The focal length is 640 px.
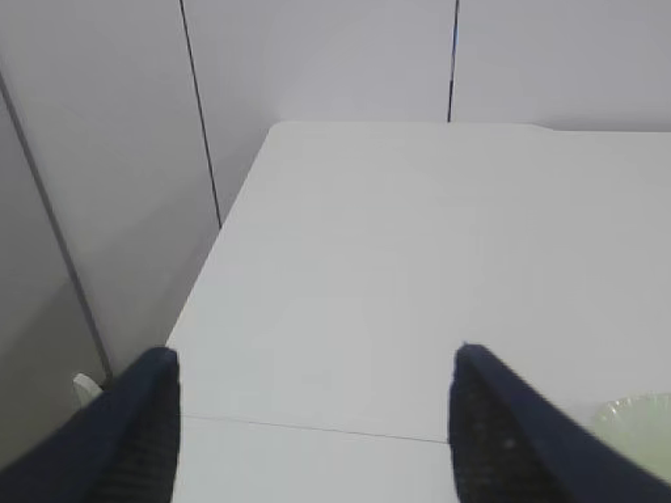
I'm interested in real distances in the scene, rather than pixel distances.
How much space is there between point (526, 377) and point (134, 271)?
36.14 inches

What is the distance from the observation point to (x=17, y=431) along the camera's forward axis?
1.227m

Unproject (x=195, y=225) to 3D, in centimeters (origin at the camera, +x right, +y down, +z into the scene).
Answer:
(-26.4, -4.8, 120.6)

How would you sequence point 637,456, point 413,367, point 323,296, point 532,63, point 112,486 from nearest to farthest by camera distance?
point 112,486
point 637,456
point 413,367
point 323,296
point 532,63

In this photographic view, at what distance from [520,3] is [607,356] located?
0.532 metres

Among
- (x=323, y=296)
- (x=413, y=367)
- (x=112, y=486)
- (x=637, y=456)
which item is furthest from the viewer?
(x=323, y=296)

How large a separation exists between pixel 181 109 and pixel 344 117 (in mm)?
274

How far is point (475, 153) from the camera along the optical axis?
938 mm

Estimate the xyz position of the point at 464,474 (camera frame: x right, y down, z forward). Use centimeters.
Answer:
(2.2, 3.8, 11.4)

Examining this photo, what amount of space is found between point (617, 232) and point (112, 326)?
3.459ft

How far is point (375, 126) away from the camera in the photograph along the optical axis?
1.027m

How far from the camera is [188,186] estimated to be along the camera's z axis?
1.155 metres

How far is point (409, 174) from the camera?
0.895 m

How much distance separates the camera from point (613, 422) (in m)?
0.502

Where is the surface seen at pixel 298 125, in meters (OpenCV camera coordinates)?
(-0.061, -0.207, 1.044)

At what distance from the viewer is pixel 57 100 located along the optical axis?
42.41 inches

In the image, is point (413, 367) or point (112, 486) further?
point (413, 367)

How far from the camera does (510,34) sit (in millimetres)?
932

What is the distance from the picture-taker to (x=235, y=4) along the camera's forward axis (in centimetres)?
94.2

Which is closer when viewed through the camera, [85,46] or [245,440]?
[245,440]

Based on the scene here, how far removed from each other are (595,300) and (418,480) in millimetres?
288

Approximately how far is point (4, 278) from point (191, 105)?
46.4cm

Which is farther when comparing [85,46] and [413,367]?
[85,46]
